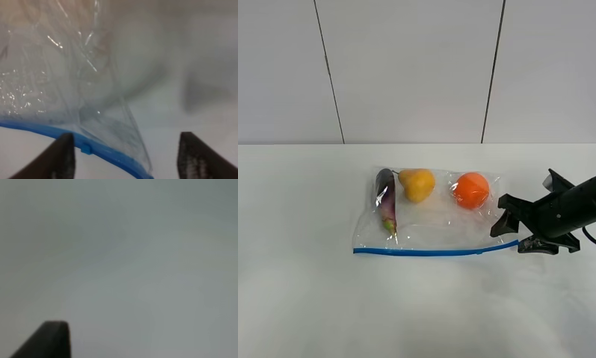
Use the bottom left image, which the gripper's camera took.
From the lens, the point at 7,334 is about thirteen inches away.
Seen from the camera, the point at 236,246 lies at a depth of fourteen inches.
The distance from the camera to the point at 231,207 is fifteen inches.
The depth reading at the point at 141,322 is thirteen inches.
